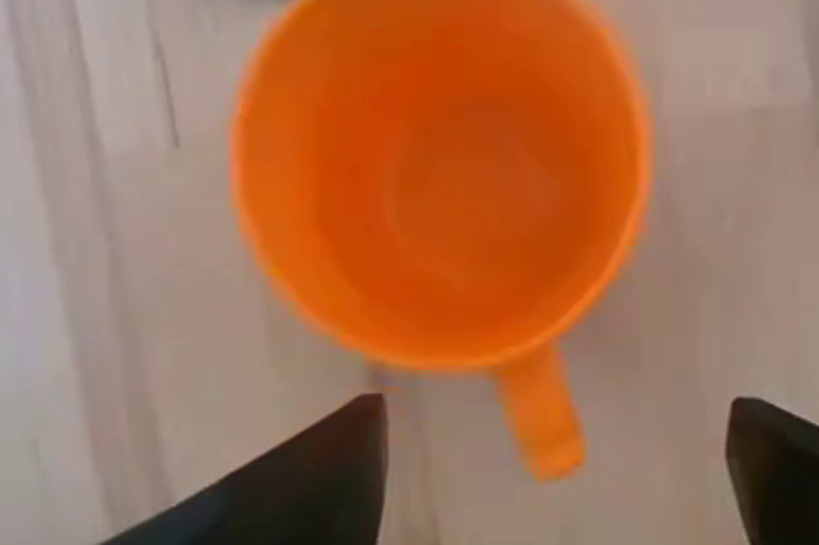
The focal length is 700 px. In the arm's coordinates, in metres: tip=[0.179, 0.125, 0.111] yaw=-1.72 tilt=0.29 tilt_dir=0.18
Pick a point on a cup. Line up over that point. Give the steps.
Cup: at (439, 150)
Going straight down, the gripper lands at: (564, 340)
Offset right in the image ≈ -0.037 m
Offset up in the image ≈ 0.057 m
Image right, in the arm's axes = (cos(yaw), sin(yaw)) = (cos(-1.72), sin(-1.72)) = (-0.149, -0.989)
Image up, in the arm's axes = (-sin(yaw), cos(yaw)) = (0.989, -0.149)
Move = offset right × image right + offset up × image up = -0.037 × (-0.149, -0.989) + 0.057 × (0.989, -0.149) = (0.062, 0.028) m
Target = tip + move = (0.179, 0.125) + (0.062, 0.028) = (0.241, 0.153) m
Length of the move = √(0.062² + 0.028²) = 0.068 m
Lined up before moving (within 0.02 m)? 0.068 ≥ 0.02, so no
